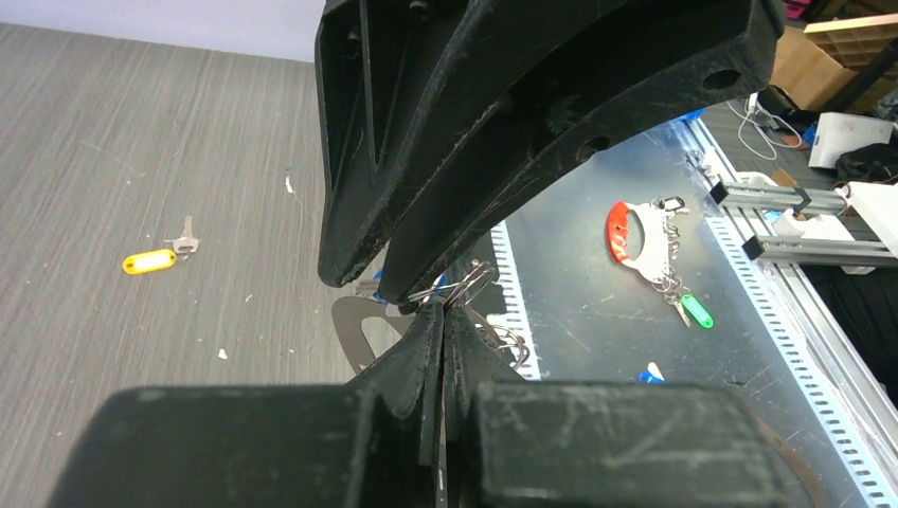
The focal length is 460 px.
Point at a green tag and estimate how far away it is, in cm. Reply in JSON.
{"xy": [694, 307], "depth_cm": 58.6}
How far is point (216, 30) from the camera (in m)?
0.708
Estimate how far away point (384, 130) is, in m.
0.121
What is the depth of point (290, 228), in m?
0.540
